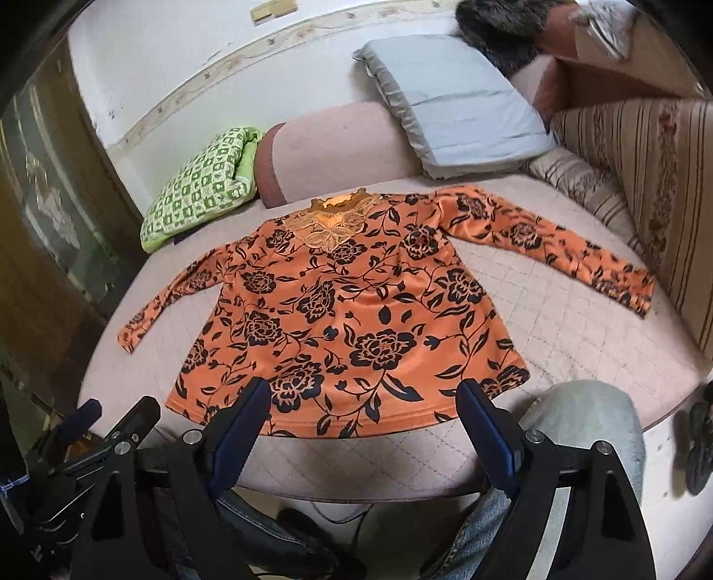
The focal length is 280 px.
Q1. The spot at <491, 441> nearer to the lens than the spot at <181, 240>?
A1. Yes.

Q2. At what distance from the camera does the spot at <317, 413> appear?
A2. About 28 centimetres from the camera.

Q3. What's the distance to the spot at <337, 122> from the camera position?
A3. Roughly 64 centimetres.

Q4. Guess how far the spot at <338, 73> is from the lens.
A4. About 69 centimetres.

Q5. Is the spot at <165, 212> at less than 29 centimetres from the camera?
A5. No.

